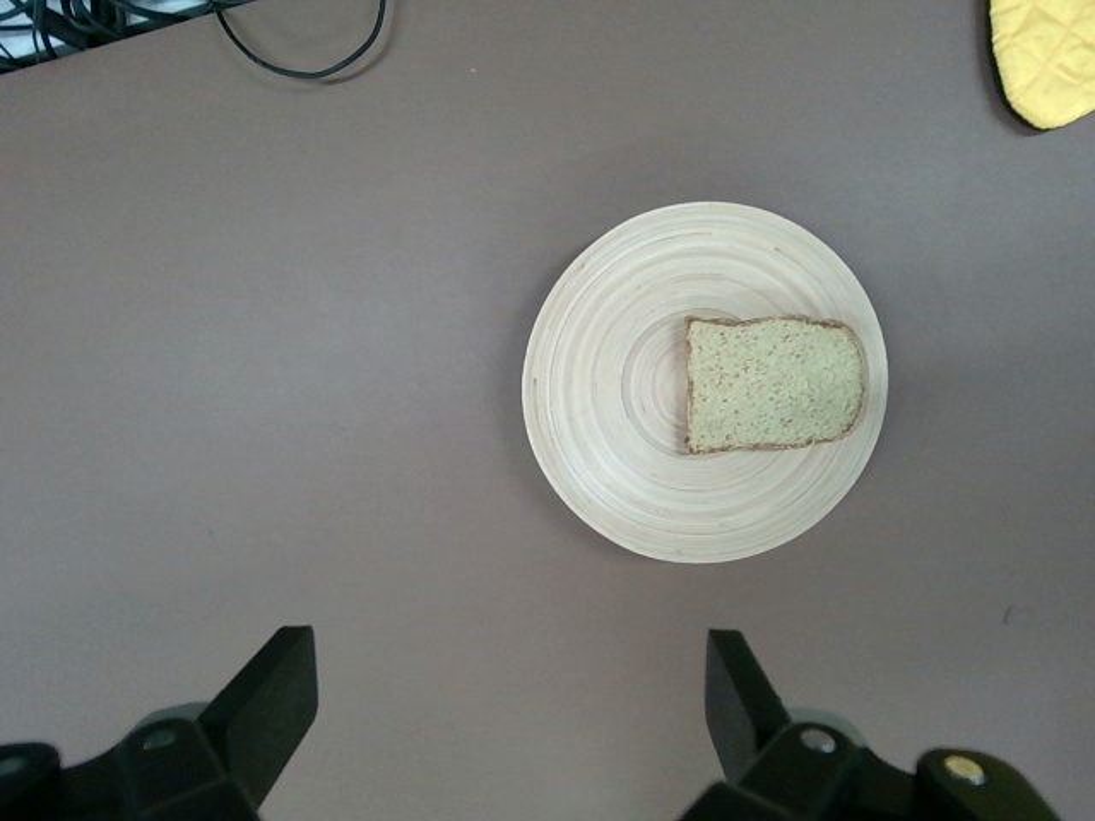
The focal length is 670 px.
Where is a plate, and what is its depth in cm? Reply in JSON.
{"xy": [606, 366], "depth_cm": 58.0}
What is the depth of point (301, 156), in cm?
58.2
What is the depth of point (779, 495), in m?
0.575
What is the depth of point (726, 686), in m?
0.132
